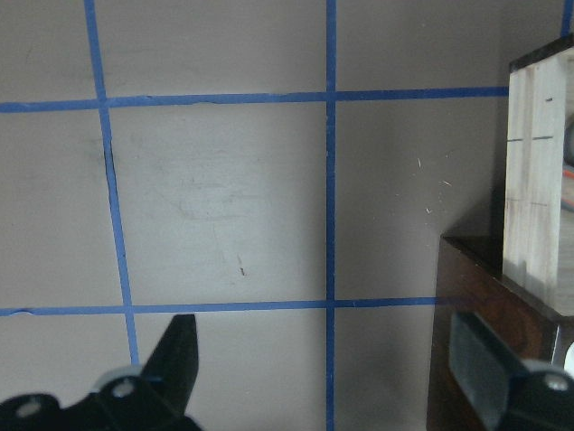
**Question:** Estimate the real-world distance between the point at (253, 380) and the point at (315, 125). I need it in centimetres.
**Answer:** around 29.3 centimetres

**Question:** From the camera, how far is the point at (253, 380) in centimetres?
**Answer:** around 47.8 centimetres

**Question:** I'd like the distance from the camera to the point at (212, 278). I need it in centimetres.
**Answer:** around 44.7 centimetres

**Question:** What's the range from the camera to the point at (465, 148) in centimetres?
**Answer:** around 41.5 centimetres

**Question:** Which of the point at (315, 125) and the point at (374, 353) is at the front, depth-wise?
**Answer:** the point at (315, 125)

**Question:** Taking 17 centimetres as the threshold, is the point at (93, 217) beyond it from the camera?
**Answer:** yep

